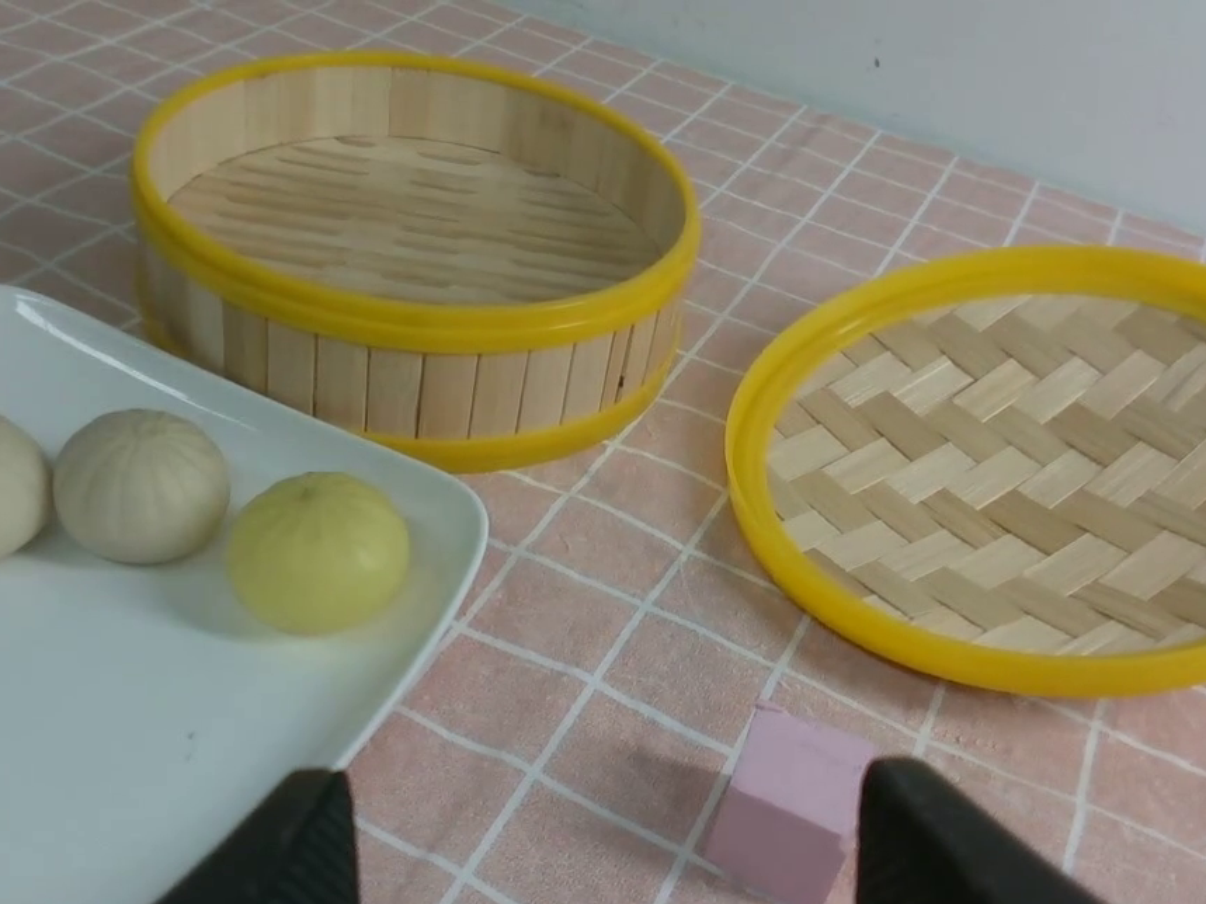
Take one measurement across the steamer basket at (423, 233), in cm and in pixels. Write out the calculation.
Physical span ≈ 21.0 cm
Opposite edges: (134, 178), (679, 324)
Span in the image = √((679 - 134)² + (324 - 178)²) = 564 px
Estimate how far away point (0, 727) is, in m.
0.350
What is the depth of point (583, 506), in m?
0.464
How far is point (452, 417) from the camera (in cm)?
45.6
